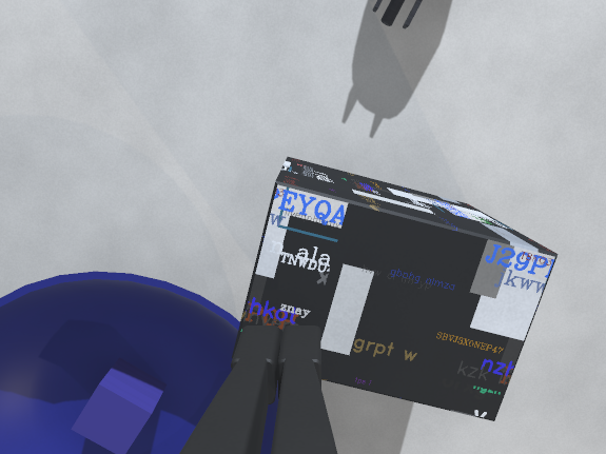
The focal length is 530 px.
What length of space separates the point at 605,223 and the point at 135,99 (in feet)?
0.678

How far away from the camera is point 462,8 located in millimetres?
213

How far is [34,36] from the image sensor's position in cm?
21.7

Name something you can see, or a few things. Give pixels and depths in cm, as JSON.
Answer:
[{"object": "box", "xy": [397, 287], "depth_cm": 14.7}, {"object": "bowl", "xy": [63, 362], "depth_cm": 24.1}, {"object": "block", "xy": [119, 407], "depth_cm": 21.9}]

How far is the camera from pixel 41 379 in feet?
0.786

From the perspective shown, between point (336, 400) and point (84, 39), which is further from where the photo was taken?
point (336, 400)

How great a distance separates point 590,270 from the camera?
23.5 cm

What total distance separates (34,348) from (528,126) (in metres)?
0.231

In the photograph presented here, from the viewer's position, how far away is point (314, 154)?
0.225m

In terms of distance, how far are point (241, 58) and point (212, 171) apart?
48mm

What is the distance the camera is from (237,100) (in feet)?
0.725

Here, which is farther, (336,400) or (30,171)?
(336,400)

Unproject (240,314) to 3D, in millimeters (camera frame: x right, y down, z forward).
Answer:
(-28, 40, 240)

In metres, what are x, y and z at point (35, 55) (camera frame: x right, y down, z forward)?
(-0.109, -0.070, 0.218)

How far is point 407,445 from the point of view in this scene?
0.253 m

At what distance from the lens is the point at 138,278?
0.646 feet

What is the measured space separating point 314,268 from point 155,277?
0.115m
